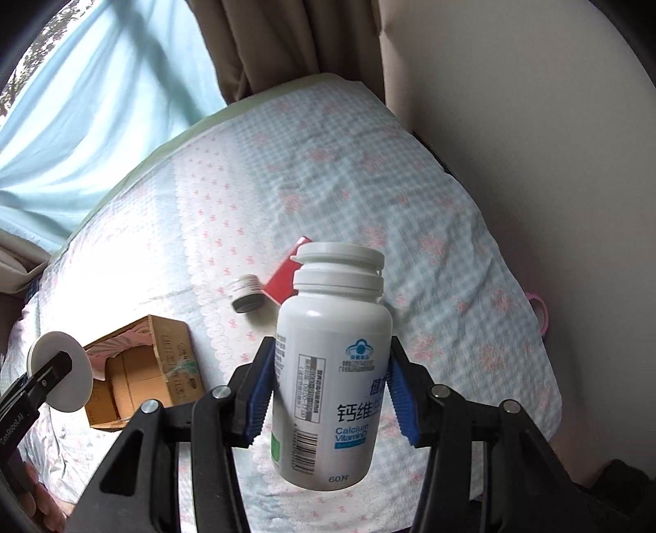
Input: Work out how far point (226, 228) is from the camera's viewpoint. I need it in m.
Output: 0.438 m
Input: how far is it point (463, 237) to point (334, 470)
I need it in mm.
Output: 386 mm
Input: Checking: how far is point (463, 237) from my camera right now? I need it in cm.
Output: 36.4 cm
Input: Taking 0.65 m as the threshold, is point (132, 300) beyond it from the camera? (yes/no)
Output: no
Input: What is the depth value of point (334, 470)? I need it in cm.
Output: 8.0 cm
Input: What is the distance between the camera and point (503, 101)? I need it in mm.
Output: 290 mm
